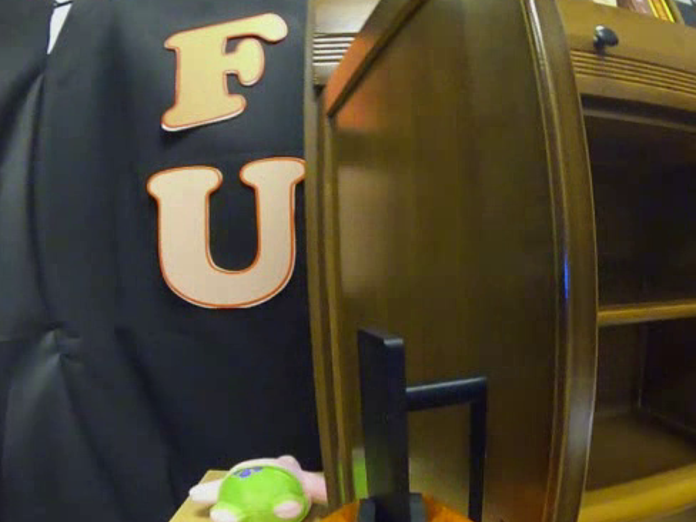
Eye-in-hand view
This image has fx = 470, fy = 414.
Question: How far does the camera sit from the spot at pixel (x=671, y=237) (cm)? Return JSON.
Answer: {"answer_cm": 60.1}

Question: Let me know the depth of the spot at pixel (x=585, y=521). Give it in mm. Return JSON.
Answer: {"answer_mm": 378}

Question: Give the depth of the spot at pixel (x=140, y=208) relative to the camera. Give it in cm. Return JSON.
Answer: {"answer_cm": 85.0}

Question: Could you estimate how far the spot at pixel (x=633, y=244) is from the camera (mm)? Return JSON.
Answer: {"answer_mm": 677}

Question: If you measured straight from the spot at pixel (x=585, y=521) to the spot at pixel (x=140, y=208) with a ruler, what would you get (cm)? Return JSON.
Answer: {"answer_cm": 94.2}

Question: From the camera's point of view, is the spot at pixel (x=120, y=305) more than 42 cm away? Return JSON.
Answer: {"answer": true}

